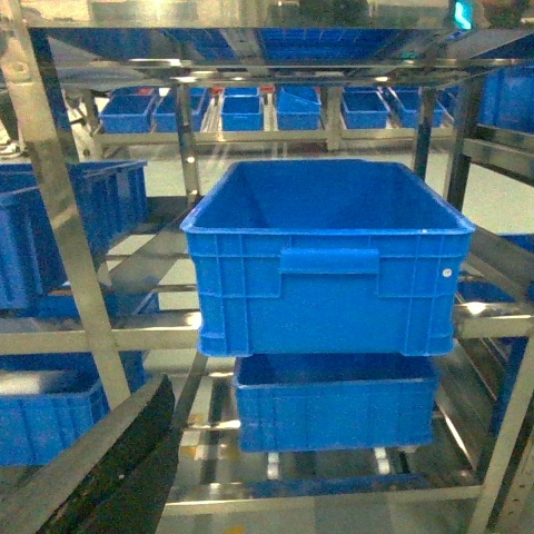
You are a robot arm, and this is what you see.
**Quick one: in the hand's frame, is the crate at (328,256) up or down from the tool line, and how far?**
down by 5.9 in

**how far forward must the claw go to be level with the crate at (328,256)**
13.4 in

